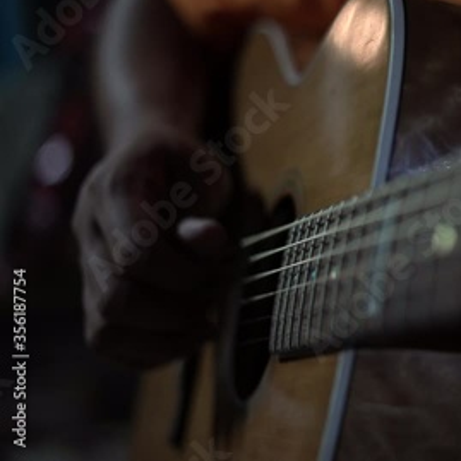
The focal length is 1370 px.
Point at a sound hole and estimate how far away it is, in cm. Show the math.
Location: (259, 307)
Edge pixels: (240, 398), (283, 197)
Size in the image = √((283 − 240)² + (398 − 197)²) = 206 px
True size ≈ 9.4 cm
Distance from the camera = focal length × true size ÷ size in the image = 1370 × 9.4 ÷ 206 = 62.5 cm
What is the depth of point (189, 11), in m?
0.824
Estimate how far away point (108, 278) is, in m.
0.680
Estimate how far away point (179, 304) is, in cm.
68.7
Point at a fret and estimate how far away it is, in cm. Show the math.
Location: (343, 276)
Edge pixels: (335, 347), (352, 201)
Size in the image = √((352 − 335)² + (347 − 201)²) = 147 px
True size ≈ 5.5 cm
Distance from the camera = focal length × true size ÷ size in the image = 1370 × 5.5 ÷ 147 = 51.3 cm
